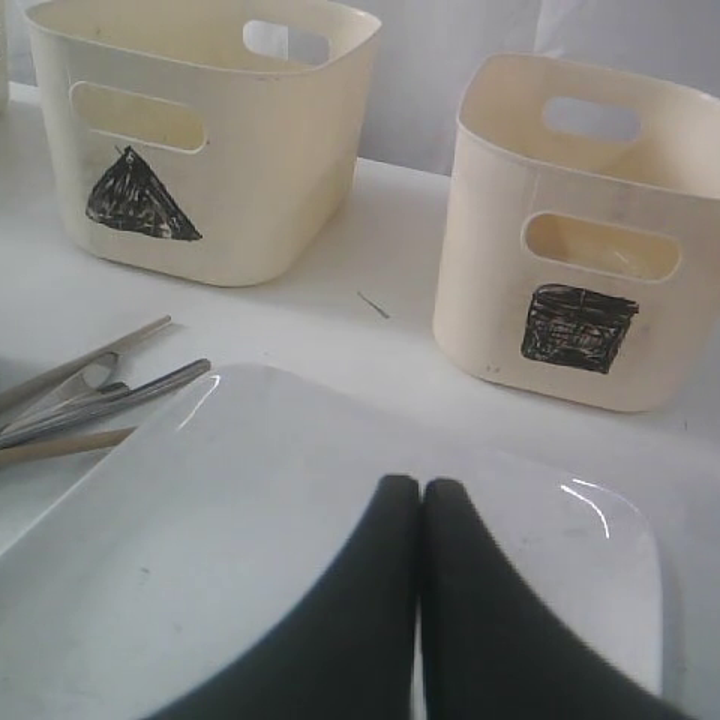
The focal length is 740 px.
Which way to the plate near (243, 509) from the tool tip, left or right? My answer: left.
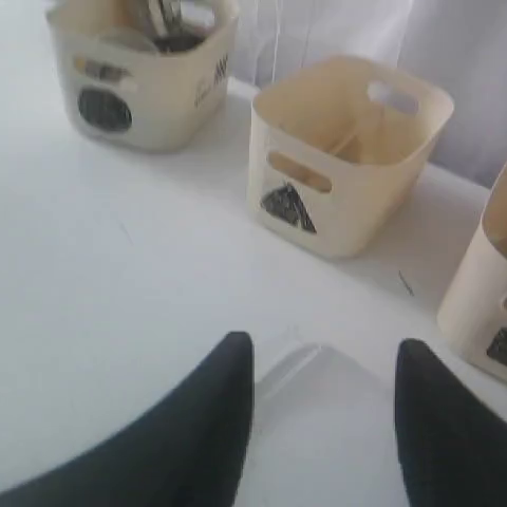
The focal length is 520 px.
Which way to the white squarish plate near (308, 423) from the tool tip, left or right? My answer: left.
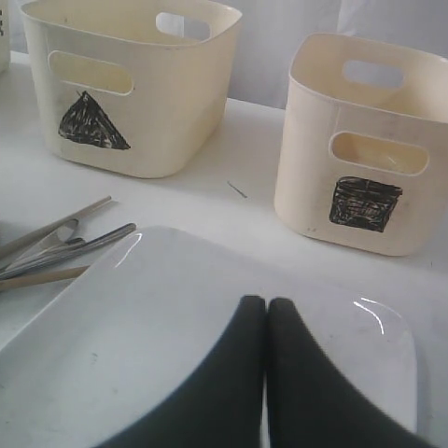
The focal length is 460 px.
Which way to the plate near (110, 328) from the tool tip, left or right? My answer: left.
